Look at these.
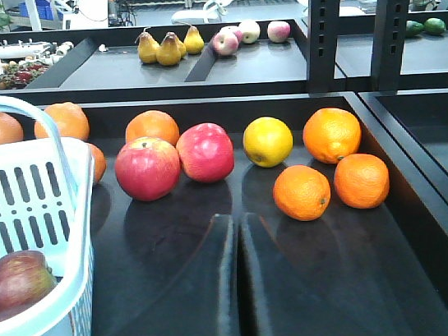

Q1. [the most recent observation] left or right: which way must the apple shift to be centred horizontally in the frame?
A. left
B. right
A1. B

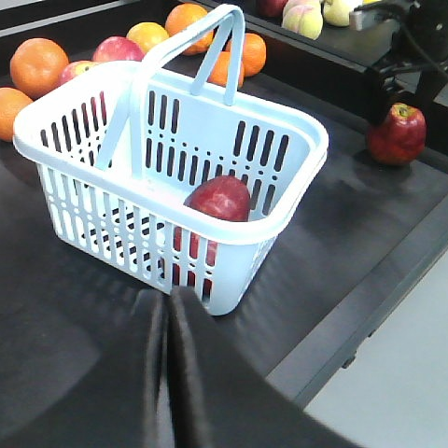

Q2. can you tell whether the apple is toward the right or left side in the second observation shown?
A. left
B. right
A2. B

